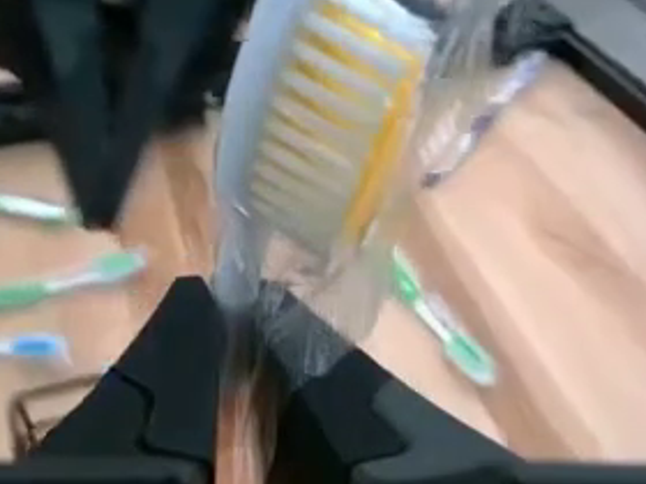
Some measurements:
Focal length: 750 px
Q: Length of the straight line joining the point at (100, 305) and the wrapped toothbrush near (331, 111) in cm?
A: 40.0 cm.
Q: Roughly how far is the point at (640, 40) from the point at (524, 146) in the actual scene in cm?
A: 210.9 cm.
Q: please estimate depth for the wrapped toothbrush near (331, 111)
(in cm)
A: 8.3 cm.
